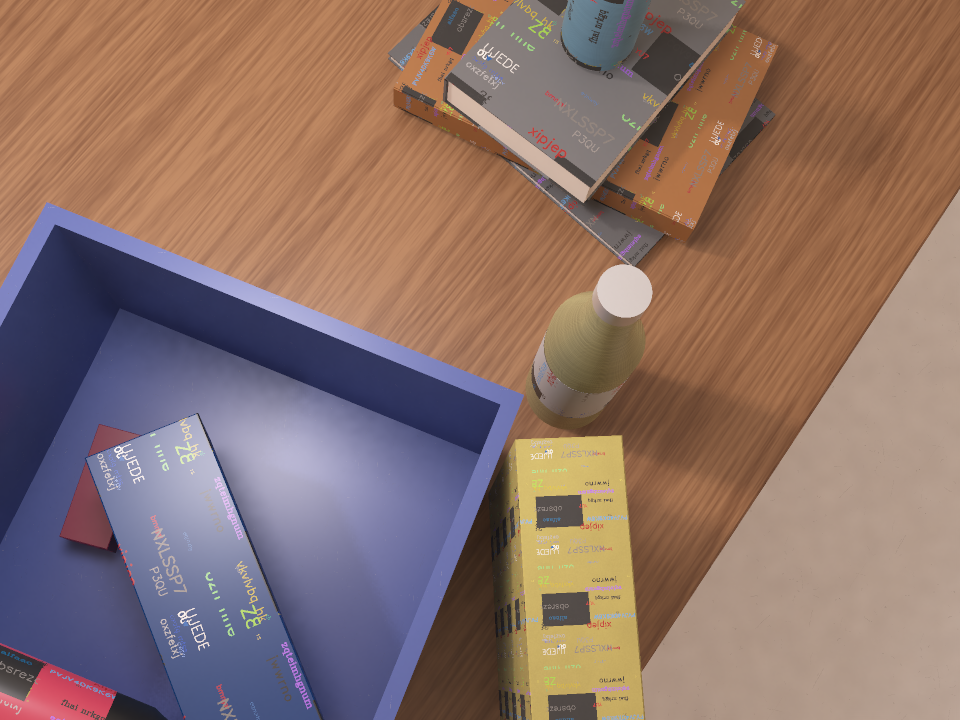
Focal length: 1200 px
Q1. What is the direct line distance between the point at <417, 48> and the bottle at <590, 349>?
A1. Somewhere around 0.312 m.

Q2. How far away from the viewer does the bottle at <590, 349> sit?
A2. 0.697 m or so.

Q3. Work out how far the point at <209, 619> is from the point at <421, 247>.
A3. About 0.318 m.

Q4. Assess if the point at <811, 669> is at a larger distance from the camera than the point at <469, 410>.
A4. Yes

